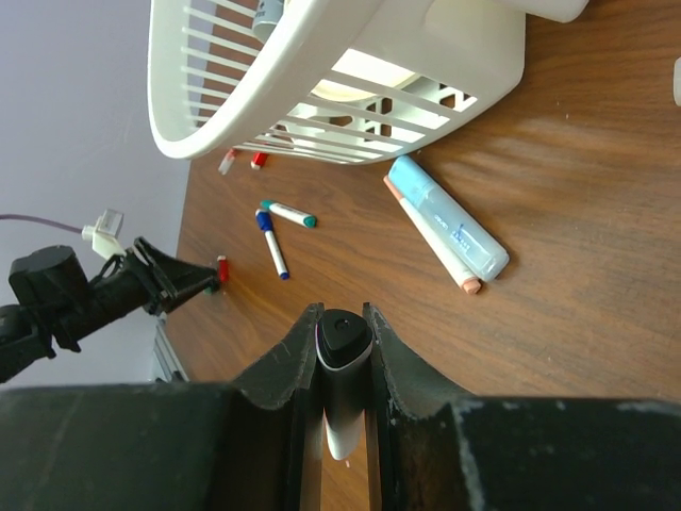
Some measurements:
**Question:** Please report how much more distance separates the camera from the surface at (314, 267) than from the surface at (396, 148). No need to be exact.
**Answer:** Roughly 0.13 m.

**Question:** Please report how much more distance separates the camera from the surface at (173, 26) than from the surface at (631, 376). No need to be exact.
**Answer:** Roughly 0.21 m.

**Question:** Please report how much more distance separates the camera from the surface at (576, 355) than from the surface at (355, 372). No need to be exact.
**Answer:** Roughly 0.11 m.

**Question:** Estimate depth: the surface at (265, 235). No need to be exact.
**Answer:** Roughly 0.53 m.

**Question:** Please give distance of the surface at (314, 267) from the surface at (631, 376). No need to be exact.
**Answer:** Roughly 0.30 m.

